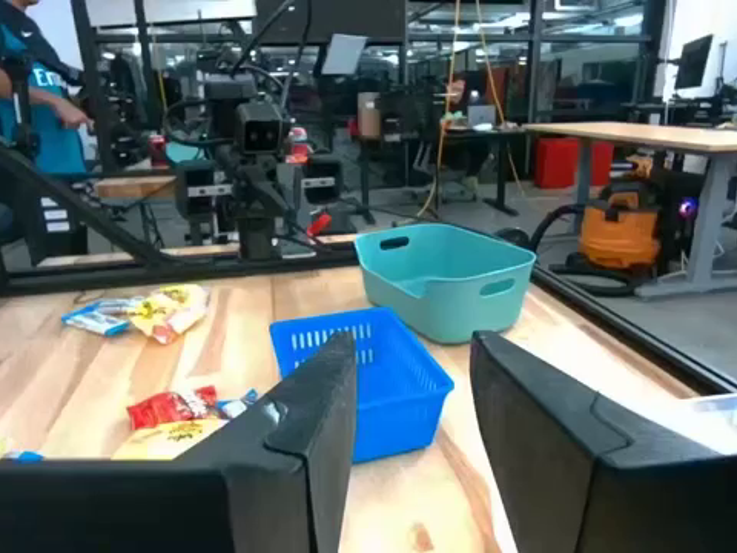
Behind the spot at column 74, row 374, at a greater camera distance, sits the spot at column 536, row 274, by 20.4 centimeters.
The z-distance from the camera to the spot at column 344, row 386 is 8.1 centimeters.
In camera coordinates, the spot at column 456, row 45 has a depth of 439.8 centimeters.
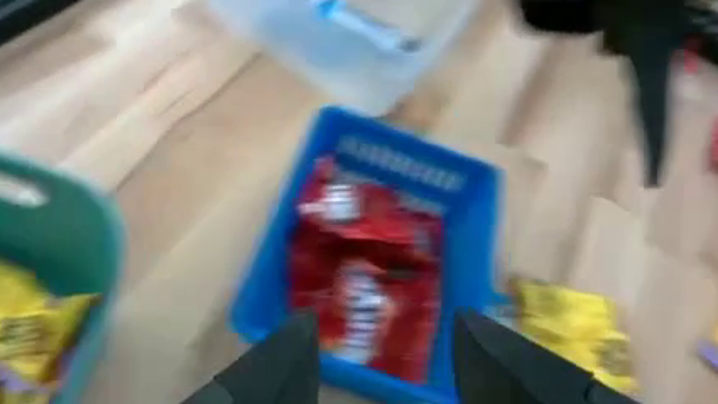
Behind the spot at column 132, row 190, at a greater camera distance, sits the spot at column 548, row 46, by 21.0 centimeters.
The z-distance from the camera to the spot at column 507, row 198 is 39.9 centimeters.
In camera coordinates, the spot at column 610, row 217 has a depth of 41.6 centimeters.
